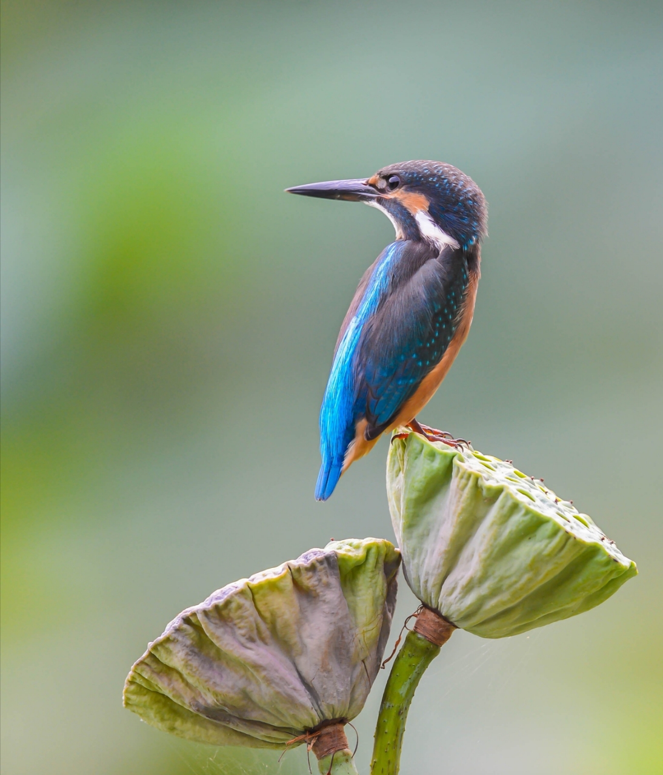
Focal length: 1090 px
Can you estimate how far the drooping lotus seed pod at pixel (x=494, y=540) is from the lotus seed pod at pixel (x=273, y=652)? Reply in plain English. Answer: They're about 8.2 centimetres apart.
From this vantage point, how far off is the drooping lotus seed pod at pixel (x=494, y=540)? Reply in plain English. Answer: Its depth is about 36.2 centimetres.
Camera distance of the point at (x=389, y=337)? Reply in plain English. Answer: 46.7 centimetres.
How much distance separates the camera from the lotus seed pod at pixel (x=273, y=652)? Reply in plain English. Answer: About 36.3 centimetres from the camera.
